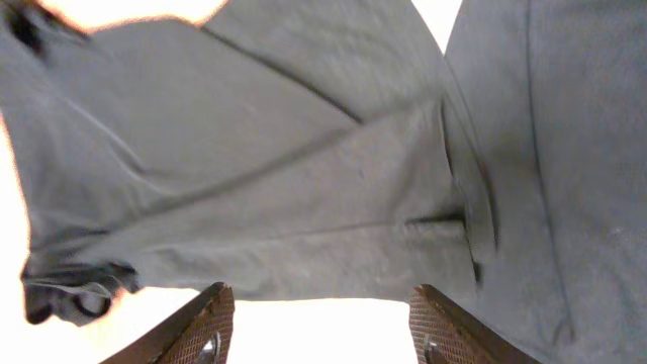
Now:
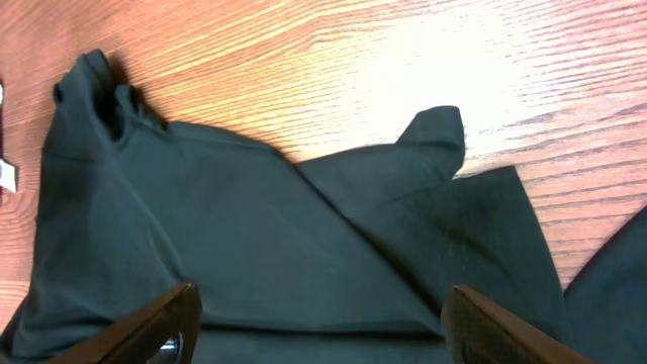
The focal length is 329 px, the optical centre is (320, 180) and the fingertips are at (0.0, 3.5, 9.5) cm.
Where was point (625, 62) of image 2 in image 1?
out of view
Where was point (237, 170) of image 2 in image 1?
[154, 51]
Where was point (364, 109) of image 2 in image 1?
out of view
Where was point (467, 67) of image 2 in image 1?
out of view
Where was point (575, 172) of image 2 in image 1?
out of view
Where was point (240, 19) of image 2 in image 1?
out of view
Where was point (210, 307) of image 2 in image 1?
[173, 190]
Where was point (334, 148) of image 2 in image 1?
out of view
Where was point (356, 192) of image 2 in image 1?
[249, 25]
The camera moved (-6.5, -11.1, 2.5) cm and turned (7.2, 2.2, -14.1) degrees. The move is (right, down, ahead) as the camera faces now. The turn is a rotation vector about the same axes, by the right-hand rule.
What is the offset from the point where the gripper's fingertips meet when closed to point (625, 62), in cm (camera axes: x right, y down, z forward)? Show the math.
In image 1: out of view, so can't triangulate
Depth ~ 18.8 cm
Right of the camera ~ 17.6 cm
Down from the camera ~ -6.8 cm
From the fingertips = (right, down, depth) - fingertips = (17.6, -6.8, 18.8) - (0.0, 3.5, 9.5) = (17.6, -10.3, 9.3) cm
Would closing now pinch that exact spot? no
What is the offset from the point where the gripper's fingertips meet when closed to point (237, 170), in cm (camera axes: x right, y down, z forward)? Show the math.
In image 1: (154, 51)
Lens distortion: small
Corrected for the turn = (154, 51) rotated by (-7.2, -2.2, 14.1) degrees = (177, 58)
Parallax in y = 58 - 170 = -112 px
Pixels from centre = 58 - 180 = -122 px
Depth = (focal length * move down - pixels from centre * move ahead) / parallax = (329 * (-11.1) - (-122) * 2.5) / (-112) = (-3651.9 - (-305)) / (-112) = -3346.9 / (-112) = 29.9 cm
Right of the camera = (x - centre x) * depth / focal length = (237 - 320) * 29.9 / 329 = -7.5 cm
Down from the camera = (y - centre y) * depth / focal length = (170 - 180) * 29.9 / 329 = -0.9 cm
From the fingertips = (right, down, depth) - fingertips = (-7.5, -0.9, 29.9) - (0.0, 3.5, 9.5) = (-7.5, -4.4, 20.4) cm
Would closing now pinch that exact spot? no
